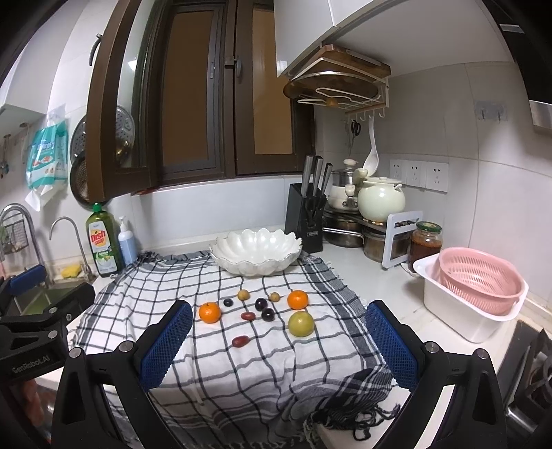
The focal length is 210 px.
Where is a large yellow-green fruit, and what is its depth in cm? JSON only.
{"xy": [302, 323], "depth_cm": 34.7}
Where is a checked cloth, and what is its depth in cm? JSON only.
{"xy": [221, 395], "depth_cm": 25.9}
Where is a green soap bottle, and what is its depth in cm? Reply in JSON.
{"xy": [100, 223], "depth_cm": 50.3}
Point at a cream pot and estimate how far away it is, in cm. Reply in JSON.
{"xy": [380, 195], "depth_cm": 54.6}
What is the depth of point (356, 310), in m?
0.411
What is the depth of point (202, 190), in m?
0.707
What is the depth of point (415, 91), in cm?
48.2
